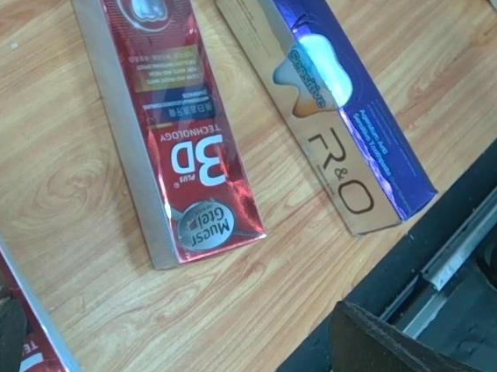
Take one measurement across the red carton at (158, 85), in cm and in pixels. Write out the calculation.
Actual span ≈ 6.3 cm
Edges: (104, 103), (210, 69)
Apparent span = √((210 - 104)² + (103 - 69)²) = 111 px
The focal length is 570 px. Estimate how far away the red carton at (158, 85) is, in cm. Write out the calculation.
Distance = focal length × actual span / apparent span = 570 × 6.3 / 111 = 32.4 cm
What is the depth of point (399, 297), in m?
0.419
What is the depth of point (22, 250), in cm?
30.9
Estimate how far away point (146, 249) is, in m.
0.338
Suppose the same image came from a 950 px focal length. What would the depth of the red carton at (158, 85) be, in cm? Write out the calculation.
Distance = focal length × actual span / apparent span = 950 × 6.3 / 111 = 53.9 cm
